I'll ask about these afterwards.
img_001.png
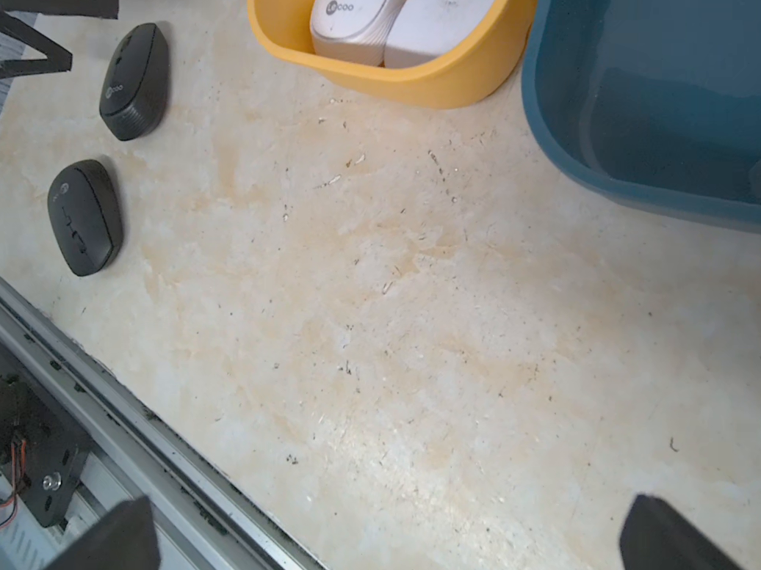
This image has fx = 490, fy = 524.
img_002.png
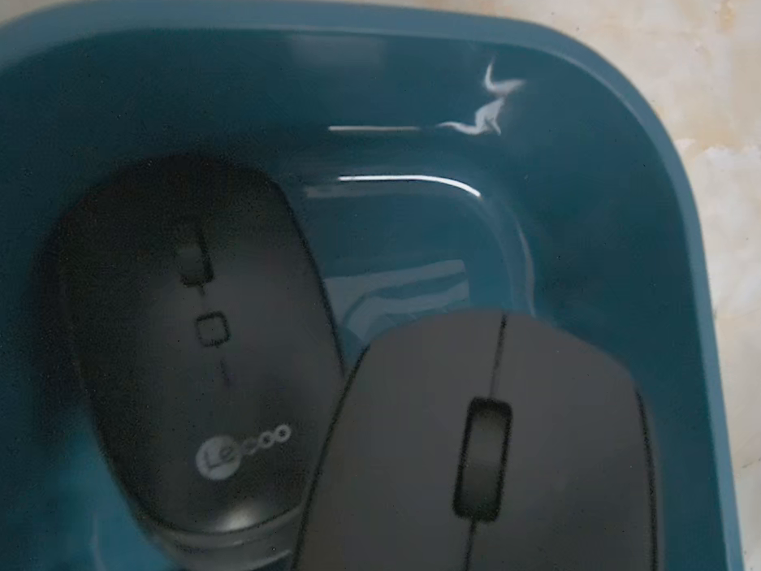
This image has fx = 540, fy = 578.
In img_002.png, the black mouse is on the left.
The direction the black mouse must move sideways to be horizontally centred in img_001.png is right.
